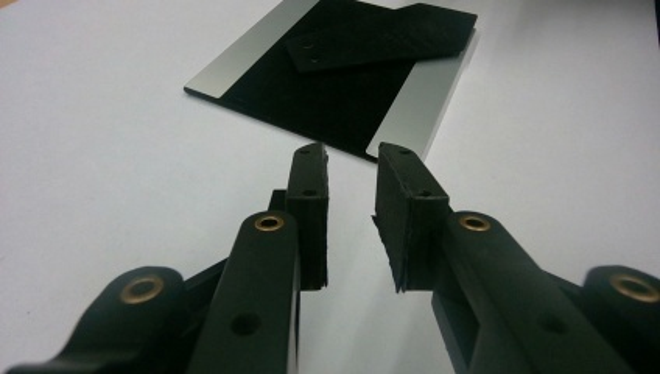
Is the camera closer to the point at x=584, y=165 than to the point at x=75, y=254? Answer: No.
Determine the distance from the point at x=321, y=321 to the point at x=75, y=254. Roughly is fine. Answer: 12cm.
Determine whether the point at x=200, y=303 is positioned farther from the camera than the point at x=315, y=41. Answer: No.
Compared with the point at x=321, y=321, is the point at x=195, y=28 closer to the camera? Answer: No.
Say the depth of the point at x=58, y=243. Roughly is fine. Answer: 16cm.
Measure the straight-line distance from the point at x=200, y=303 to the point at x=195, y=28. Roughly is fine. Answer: 27cm.
